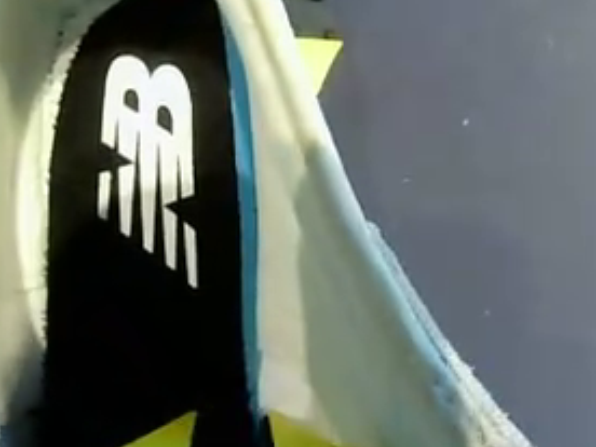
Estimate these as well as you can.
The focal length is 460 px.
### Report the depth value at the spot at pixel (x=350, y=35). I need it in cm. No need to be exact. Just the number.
17

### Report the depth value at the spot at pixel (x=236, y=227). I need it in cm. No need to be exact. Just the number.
11

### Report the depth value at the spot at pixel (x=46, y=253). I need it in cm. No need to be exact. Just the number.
11

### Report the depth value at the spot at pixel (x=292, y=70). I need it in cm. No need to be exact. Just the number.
8

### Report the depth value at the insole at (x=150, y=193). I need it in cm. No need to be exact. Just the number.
11

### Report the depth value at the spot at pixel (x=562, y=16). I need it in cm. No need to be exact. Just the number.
21

